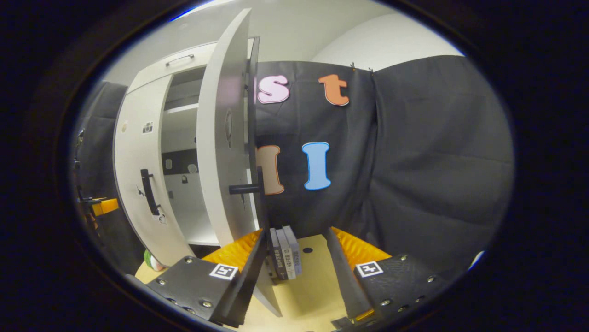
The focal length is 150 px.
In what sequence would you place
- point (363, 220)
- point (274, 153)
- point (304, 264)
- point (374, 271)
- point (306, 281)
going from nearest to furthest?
point (374, 271) < point (306, 281) < point (304, 264) < point (274, 153) < point (363, 220)

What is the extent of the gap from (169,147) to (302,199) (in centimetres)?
54.7

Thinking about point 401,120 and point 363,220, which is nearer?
point 401,120

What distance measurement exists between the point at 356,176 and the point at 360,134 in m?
0.213

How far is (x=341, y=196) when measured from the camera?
62.5 cm

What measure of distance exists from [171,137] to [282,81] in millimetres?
520

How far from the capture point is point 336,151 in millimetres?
600

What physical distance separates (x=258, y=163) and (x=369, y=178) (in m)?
0.501

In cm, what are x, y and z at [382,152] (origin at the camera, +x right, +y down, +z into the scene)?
(38.6, -8.4, 57.0)

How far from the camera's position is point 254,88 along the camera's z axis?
21.5 centimetres

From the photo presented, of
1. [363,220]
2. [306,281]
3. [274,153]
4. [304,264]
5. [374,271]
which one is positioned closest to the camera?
[374,271]

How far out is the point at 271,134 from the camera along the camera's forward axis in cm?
56.2

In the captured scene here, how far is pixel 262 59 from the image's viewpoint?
59.6 cm

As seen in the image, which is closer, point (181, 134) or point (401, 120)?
point (181, 134)

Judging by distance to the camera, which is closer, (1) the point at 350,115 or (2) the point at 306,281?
(2) the point at 306,281

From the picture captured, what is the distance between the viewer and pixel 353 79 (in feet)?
1.927

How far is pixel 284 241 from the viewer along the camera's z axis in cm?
33.1

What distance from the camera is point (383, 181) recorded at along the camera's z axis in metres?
0.564

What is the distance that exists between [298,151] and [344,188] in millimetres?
274

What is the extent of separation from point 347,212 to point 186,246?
655 millimetres

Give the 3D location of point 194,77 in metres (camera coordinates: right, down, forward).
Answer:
(-0.310, -0.322, 0.287)

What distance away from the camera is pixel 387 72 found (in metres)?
0.492

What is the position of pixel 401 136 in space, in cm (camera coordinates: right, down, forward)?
(43.0, -15.1, 47.7)
